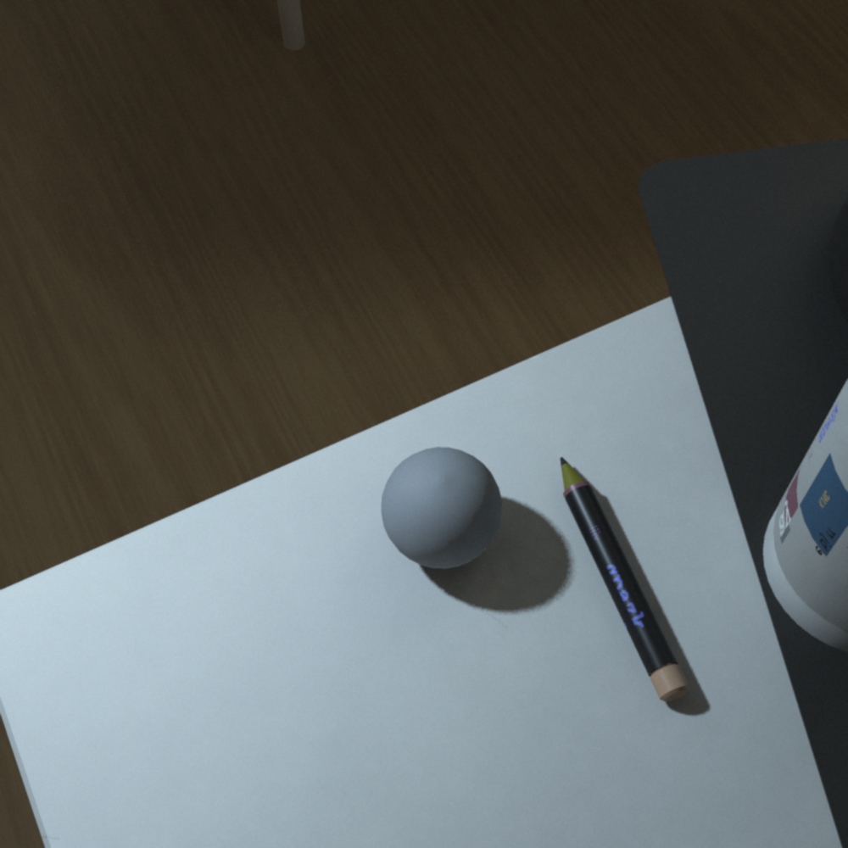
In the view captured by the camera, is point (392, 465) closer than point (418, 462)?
No

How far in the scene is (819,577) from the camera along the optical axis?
0.368 m

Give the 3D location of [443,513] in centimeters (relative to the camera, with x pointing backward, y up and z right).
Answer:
(-37.9, -2.8, 0.6)

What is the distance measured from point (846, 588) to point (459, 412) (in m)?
0.148

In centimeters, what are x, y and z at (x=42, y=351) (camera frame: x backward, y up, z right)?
(-135.3, 8.1, -42.6)

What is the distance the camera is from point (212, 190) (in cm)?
146.6

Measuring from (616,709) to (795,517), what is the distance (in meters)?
0.082

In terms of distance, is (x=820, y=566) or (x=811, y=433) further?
(x=811, y=433)

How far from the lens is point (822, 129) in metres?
1.504

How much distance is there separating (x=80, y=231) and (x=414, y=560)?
1152mm

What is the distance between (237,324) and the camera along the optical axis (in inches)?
53.86

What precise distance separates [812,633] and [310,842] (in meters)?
0.173

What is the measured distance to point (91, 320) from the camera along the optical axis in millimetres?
1373

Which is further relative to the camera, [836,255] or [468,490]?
[836,255]

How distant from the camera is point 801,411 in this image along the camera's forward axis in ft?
1.434

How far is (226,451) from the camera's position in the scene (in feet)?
4.221

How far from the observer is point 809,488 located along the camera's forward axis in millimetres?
357
